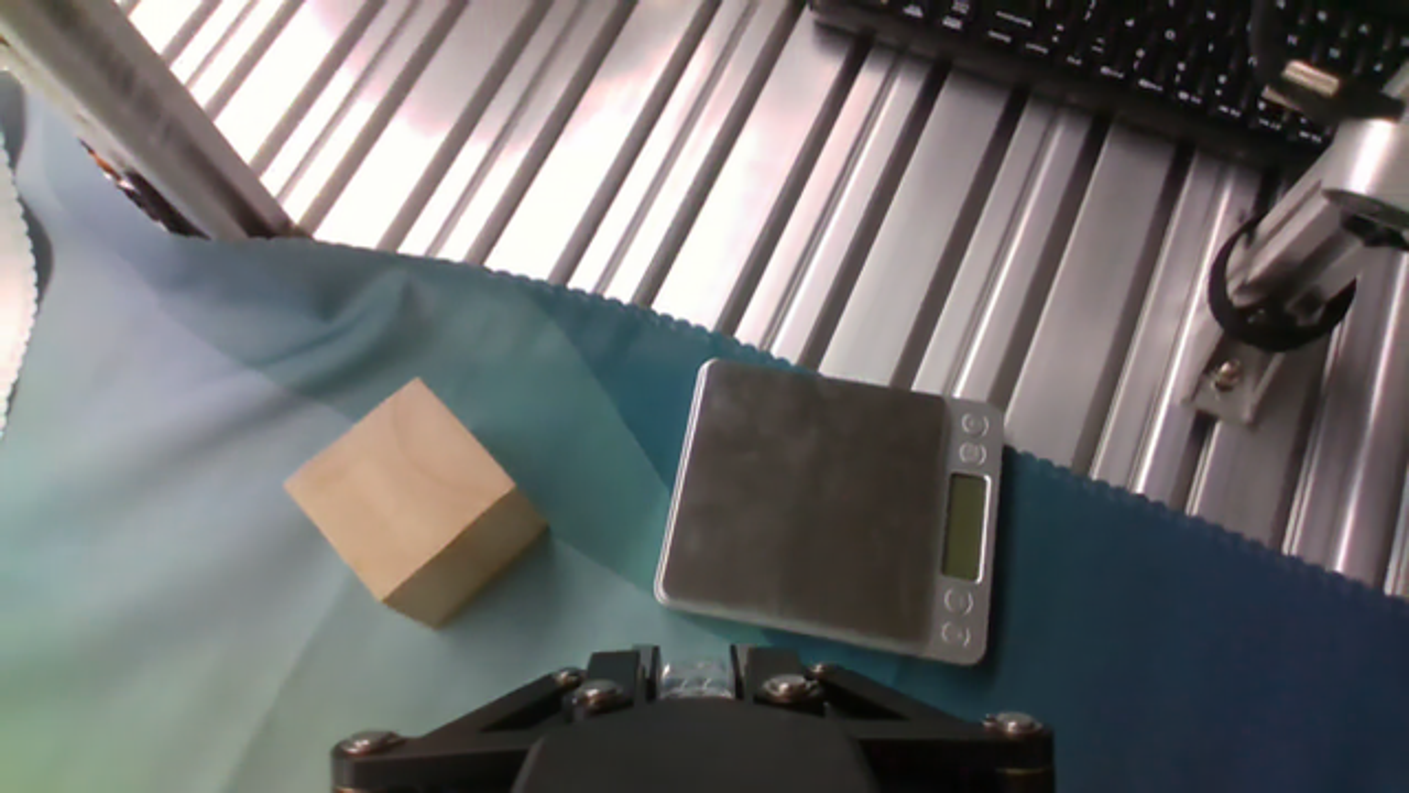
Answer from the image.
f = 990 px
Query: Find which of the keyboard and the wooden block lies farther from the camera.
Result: The keyboard
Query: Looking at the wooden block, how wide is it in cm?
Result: 5.9 cm
